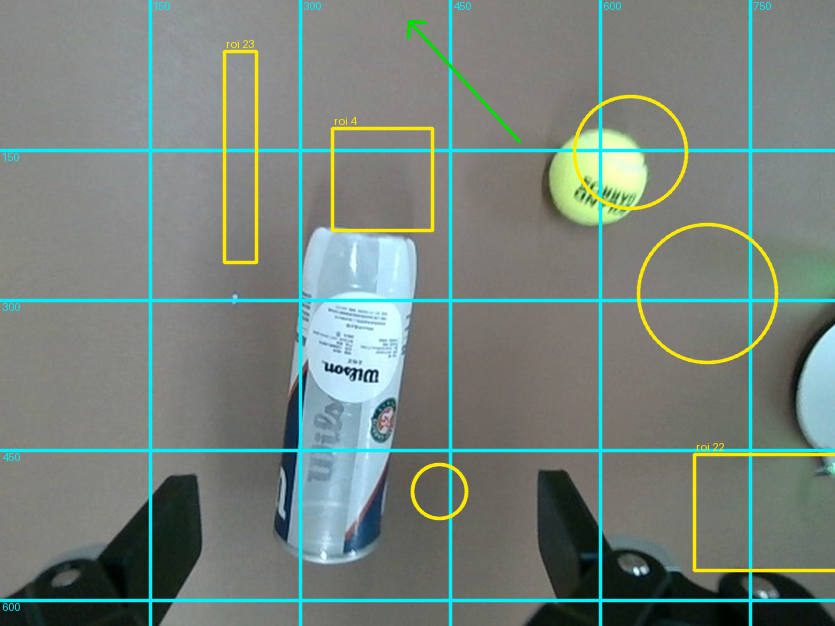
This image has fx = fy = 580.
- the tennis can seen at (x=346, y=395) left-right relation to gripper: left
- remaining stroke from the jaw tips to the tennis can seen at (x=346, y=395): 19 cm
